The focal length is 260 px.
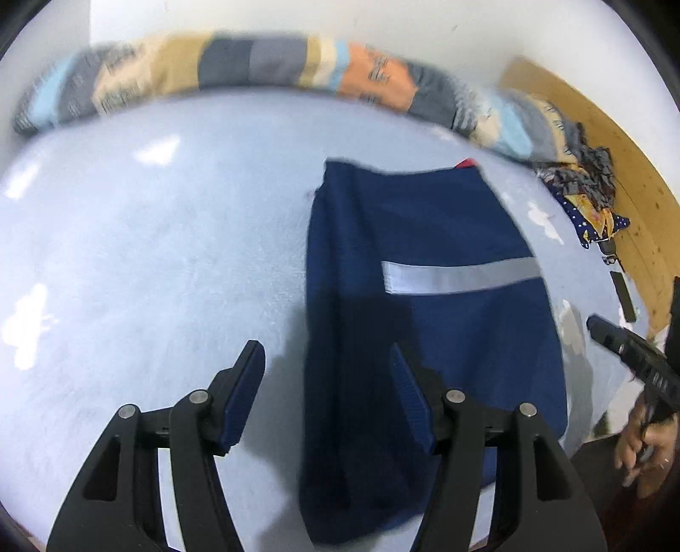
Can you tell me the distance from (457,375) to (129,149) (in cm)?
48.5

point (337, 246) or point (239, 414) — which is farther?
point (337, 246)

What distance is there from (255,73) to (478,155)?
538mm

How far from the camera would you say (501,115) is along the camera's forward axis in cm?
51.1

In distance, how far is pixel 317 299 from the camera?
188 millimetres

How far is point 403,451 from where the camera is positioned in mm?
131

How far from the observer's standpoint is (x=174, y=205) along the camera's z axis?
0.233m

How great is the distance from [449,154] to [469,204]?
270 millimetres

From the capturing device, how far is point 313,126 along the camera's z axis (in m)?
0.377

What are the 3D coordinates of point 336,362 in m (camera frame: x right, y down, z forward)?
(0.006, 0.053, 0.163)

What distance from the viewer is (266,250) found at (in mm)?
226

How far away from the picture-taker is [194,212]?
0.766 feet

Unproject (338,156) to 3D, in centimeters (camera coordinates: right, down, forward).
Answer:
(1.5, -16.8, 33.3)

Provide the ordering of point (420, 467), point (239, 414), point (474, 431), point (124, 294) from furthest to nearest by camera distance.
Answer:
point (124, 294) → point (420, 467) → point (239, 414) → point (474, 431)

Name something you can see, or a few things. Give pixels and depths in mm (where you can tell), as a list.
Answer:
- rolled patchwork quilt (255,64): 390 mm
- black bar (623,297)
- pale blue bed sheet (149,255): 199 mm
- navy garment (429,323): 177 mm

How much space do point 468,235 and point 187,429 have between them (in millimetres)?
265

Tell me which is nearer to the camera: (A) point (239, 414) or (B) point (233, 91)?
(A) point (239, 414)

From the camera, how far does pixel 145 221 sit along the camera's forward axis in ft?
0.709
